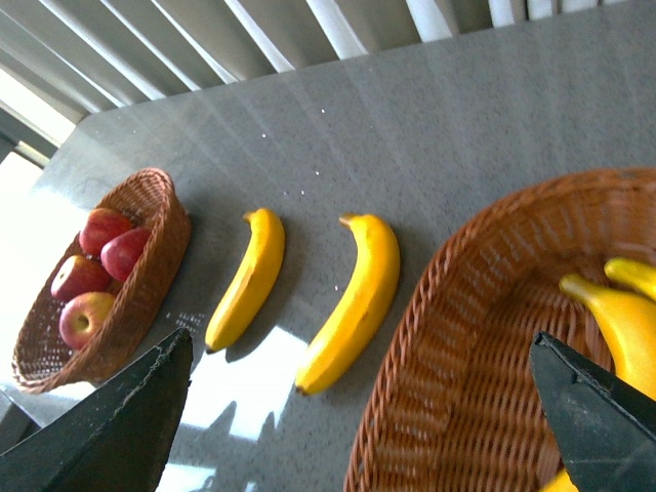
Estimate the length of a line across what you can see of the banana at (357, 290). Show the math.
Actual span ~ 16.2 cm
Edges: (332, 383), (378, 217)
Apparent span = sqrt((378 - 332)**2 + (383 - 217)**2) = 172 px
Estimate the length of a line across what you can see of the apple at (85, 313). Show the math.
Actual span ~ 7.4 cm
Edges: (62, 339), (104, 292)
Apparent span = sqrt((104 - 62)**2 + (339 - 292)**2) = 63 px
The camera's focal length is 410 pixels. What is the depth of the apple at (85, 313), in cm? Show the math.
Depth = focal length * actual span / apparent span = 410 * 7.4 / 63 = 48.2 cm
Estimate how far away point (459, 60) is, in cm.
50.6
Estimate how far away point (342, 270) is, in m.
0.429
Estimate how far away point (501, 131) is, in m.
0.419
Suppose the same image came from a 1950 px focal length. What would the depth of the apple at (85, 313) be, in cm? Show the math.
Depth = focal length * actual span / apparent span = 1950 * 7.4 / 63 = 229.0 cm
